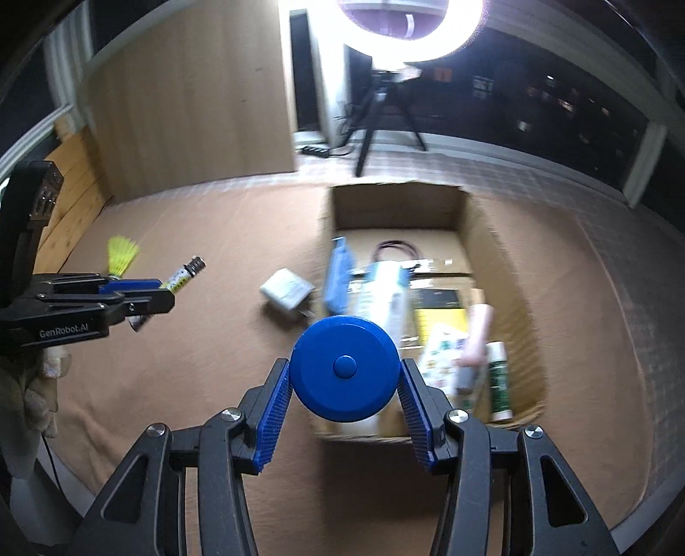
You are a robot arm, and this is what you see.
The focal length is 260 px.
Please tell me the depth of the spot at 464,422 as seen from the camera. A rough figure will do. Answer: Around 70 mm.
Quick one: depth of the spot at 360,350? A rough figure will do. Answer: Around 111 mm.
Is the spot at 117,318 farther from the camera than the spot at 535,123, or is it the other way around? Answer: The spot at 535,123.
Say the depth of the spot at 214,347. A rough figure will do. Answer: Around 248 mm.
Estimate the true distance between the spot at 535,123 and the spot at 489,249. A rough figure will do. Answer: Around 479 mm.
